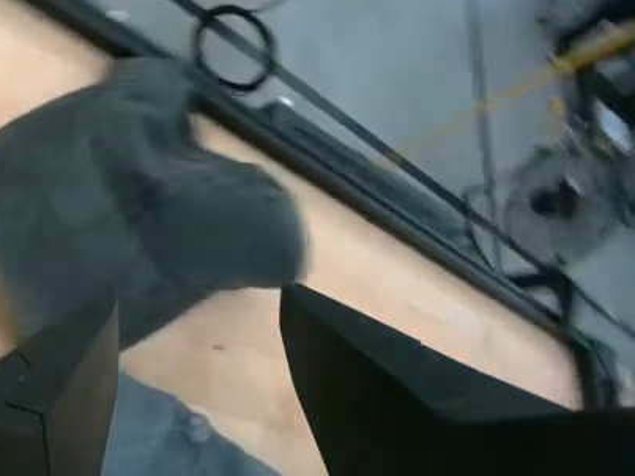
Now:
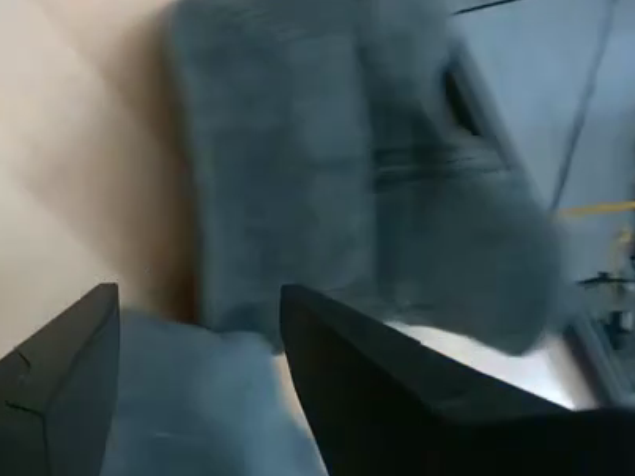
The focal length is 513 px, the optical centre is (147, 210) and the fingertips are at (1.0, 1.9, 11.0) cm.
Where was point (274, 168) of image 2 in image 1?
[48, 243]
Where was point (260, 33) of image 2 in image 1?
[17, 161]
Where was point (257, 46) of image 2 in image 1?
[18, 169]
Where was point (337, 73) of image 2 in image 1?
[79, 165]
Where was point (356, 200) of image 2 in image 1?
[122, 236]
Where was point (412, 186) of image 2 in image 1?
[150, 215]
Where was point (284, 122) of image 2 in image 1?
[44, 213]
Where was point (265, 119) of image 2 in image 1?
[27, 218]
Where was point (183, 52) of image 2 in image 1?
out of view
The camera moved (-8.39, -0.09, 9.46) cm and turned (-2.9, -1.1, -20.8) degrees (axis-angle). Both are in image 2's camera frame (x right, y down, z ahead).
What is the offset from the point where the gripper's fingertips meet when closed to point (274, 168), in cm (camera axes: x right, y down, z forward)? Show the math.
Match in image 1: (48, 243)
Lens distortion: small
Without the rotation = (48, 243) rotated by (2.9, 1.1, 20.8) degrees = (57, 182)
Shift in x = 57 - 274 = -217 px
Pixels from centre = 57 - 147 = -90 px
Depth = (focal length × move right - pixels from centre × move ahead) / shift = (513 × (-8.39) - (-90) × 9.46) / (-217) = (-4304.07 - (-851.4)) / (-217) = -3452.67 / (-217) = 15.9 cm
Right of the camera = (x - centre x) × depth / focal length = (274 - 147) × 15.9 / 513 = 3.9 cm
Down from the camera = (y - centre y) × depth / focal length = (168 - 210) × 15.9 / 513 = -1.3 cm
From the fingertips = (right, down, depth) - fingertips = (3.9, -1.3, 15.9) - (1.0, 1.9, 11.0) = (2.9, -3.2, 4.9) cm
Between the fingers? no
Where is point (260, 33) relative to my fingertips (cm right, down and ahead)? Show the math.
Match in image 1: (17, 161)
Lens distortion: small
Without the rotation = (17, 161) rotated by (2.9, 1.1, 20.8) degrees = (57, 94)
Shift in x = 57 - 260 = -203 px
Pixels from centre = 57 - 147 = -90 px
Depth = (focal length × move right - pixels from centre × move ahead) / shift = (513 × (-8.39) - (-90) × 9.46) / (-203) = (-4304.07 - (-851.4)) / (-203) = -3452.67 / (-203) = 17.0 cm
Right of the camera = (x - centre x) × depth / focal length = (260 - 147) × 17.0 / 513 = 3.7 cm
Down from the camera = (y - centre y) × depth / focal length = (33 - 210) × 17.0 / 513 = -5.9 cm
From the fingertips = (right, down, depth) - fingertips = (3.7, -5.9, 17.0) - (1.0, 1.9, 11.0) = (2.7, -7.8, 6.0) cm
Between the fingers? no
